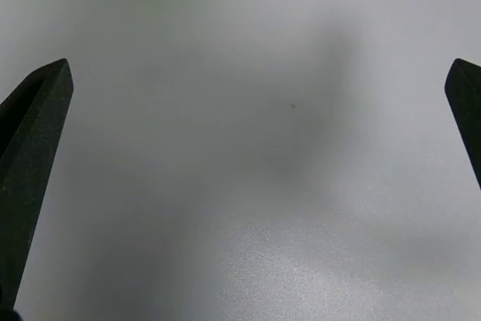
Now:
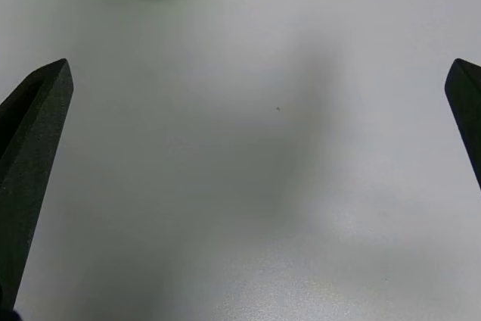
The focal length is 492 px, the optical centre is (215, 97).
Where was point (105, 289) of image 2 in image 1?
[114, 286]
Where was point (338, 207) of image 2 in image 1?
[348, 202]
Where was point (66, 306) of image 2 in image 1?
[76, 303]
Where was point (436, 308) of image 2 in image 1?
[444, 301]
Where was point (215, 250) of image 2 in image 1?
[223, 247]
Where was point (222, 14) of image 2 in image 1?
[229, 2]
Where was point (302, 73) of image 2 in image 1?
[312, 63]
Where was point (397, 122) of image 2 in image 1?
[410, 114]
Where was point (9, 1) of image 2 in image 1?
out of view
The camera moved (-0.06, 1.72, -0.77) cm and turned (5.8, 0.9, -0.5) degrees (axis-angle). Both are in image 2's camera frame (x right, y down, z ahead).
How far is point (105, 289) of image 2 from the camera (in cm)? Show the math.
In image 1: (114, 286)
Lens distortion: small
Without the rotation = (114, 286) rotated by (-5.8, -0.9, 0.5) degrees = (99, 345)
Parallax in y = 345 - 289 = 56 px
Pixels from centre = 345 - 97 = 248 px
Depth = (focal length * move down - pixels from centre * move ahead) / parallax = (492 * 1.72 - 248 * (-0.77)) / 56 = (846.24 - (-190.96)) / 56 = 1037.2 / 56 = 18.5 cm
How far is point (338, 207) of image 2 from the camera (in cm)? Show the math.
In image 1: (348, 202)
Lens distortion: small
Without the rotation = (348, 202) rotated by (-5.8, -0.9, 0.5) degrees = (342, 256)
Parallax in y = 256 - 207 = 49 px
Pixels from centre = 256 - 97 = 159 px
Depth = (focal length * move down - pixels from centre * move ahead) / parallax = (492 * 1.72 - 159 * (-0.77)) / 49 = (846.24 - (-122.43)) / 49 = 968.67 / 49 = 19.8 cm
